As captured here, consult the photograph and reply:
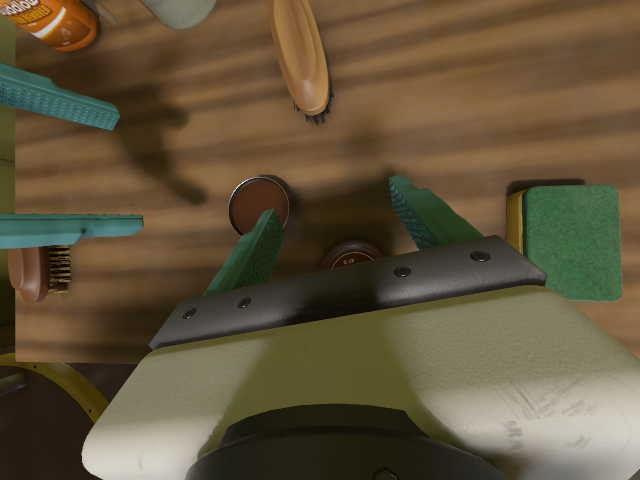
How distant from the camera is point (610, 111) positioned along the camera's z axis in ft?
0.707

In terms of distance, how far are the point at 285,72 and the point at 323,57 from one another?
0.041m

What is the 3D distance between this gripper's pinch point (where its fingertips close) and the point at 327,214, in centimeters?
7.8

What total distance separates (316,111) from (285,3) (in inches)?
4.26

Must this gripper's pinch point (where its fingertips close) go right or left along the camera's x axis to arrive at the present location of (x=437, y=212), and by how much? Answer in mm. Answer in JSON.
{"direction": "right", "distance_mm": 44}

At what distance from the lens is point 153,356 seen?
66mm

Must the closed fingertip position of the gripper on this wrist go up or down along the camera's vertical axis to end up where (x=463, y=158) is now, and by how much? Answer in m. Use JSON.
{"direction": "up", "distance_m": 0.057}

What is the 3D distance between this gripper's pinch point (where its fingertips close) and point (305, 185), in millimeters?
95

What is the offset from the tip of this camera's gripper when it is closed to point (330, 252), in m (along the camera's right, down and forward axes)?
(0.001, 0.039, 0.066)

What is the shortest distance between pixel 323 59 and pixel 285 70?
4.0 centimetres

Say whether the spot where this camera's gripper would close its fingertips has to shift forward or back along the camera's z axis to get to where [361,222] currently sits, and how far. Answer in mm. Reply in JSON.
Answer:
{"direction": "forward", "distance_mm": 70}

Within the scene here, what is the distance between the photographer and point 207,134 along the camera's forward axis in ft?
0.964

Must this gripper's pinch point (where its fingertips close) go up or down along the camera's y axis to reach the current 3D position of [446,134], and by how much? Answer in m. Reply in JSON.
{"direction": "up", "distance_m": 0.083}

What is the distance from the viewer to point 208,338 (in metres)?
0.069

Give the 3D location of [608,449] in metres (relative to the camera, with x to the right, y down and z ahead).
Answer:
(0.043, 0.031, 0.034)

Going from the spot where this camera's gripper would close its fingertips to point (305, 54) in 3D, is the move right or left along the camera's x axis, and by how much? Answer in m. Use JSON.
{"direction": "left", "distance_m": 0.024}

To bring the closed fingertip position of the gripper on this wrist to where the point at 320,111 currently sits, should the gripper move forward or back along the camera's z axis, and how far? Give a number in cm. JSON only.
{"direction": "forward", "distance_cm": 5.6}

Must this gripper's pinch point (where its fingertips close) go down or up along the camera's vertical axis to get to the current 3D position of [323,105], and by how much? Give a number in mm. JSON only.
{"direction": "up", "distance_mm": 110}

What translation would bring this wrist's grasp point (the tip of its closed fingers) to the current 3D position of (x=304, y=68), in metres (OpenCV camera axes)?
(-0.025, -0.140, 0.042)

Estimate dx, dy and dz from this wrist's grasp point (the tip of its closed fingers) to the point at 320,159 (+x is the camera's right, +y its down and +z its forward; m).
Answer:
(-0.010, -0.066, 0.082)
